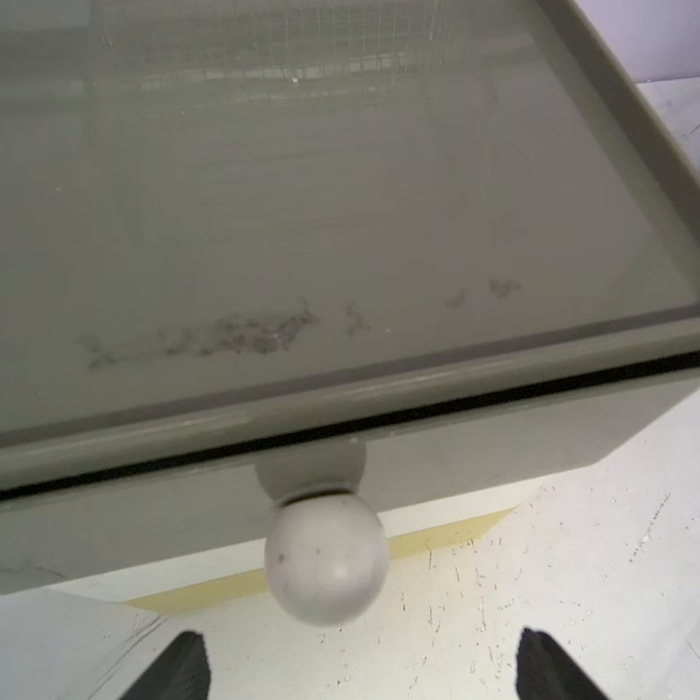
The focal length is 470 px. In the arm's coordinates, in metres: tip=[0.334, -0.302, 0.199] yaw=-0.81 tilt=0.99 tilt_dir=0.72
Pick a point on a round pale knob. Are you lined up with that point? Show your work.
Round pale knob: at (327, 561)
Going straight down, the gripper lands at: (350, 670)
Offset right in the picture ≈ -0.010 m
Offset up in the picture ≈ 0.017 m
Picture right, in the arm's axes = (cos(yaw), sin(yaw)) = (cos(-0.81), sin(-0.81)) = (0.689, -0.724)
Picture up, in the arm's axes = (-sin(yaw), cos(yaw)) = (0.724, 0.689)
Move = offset right × picture right + offset up × picture up = -0.010 × (0.689, -0.724) + 0.017 × (0.724, 0.689) = (0.005, 0.019) m
Target = tip + move = (0.334, -0.302) + (0.005, 0.019) = (0.339, -0.283) m
Distance to move = √(0.005² + 0.019²) = 0.01965 m
Lined up (within 0.02 m)? 0.01965 < 0.02, so yes
